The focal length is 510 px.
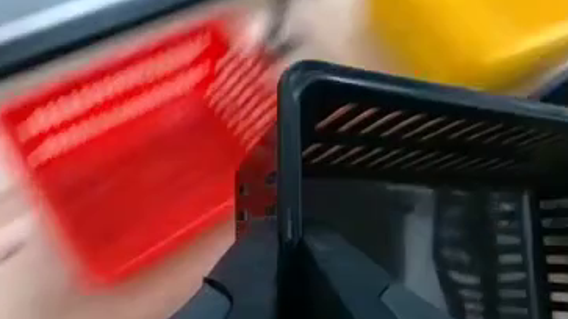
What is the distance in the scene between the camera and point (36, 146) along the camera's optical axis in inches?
11.21

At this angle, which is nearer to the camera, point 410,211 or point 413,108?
point 413,108

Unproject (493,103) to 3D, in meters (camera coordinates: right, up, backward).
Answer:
(0.053, 0.014, -0.134)

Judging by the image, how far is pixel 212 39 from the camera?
1.055 ft

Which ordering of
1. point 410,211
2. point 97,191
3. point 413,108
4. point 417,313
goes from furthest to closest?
1. point 97,191
2. point 410,211
3. point 413,108
4. point 417,313

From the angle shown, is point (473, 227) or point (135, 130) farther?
point (135, 130)

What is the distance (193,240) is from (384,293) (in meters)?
0.23

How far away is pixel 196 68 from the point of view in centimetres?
32.8

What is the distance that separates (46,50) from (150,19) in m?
0.08

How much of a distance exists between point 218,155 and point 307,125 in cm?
19.7

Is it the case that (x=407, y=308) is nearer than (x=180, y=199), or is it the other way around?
(x=407, y=308)

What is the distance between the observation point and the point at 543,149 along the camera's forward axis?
0.16 m

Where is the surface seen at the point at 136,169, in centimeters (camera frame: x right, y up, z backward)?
(-9.1, -0.6, -30.5)

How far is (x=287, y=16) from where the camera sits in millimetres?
362

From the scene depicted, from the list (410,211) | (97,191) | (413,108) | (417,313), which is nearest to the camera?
(417,313)

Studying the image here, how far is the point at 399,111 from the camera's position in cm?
13.0

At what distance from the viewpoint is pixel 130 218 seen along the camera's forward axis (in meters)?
0.29

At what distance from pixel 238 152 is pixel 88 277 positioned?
12.7 centimetres

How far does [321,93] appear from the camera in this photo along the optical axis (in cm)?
11.7

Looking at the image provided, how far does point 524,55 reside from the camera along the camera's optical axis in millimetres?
275

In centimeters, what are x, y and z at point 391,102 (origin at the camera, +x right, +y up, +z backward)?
(2.6, 1.4, -12.6)

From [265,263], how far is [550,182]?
148 millimetres

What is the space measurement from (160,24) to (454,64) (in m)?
0.20
